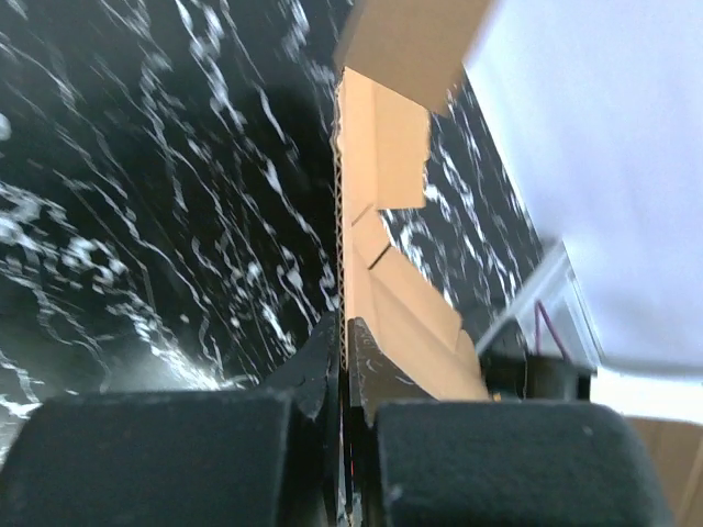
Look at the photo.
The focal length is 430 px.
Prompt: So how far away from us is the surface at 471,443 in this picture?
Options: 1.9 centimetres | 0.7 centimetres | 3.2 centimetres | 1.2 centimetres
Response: 3.2 centimetres

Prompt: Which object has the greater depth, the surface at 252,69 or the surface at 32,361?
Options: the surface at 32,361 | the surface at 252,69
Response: the surface at 252,69

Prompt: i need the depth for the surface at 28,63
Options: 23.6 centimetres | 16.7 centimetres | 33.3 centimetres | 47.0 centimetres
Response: 33.3 centimetres

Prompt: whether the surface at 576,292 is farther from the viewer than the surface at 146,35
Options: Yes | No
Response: Yes

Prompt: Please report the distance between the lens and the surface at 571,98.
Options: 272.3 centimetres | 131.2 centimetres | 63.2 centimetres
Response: 63.2 centimetres

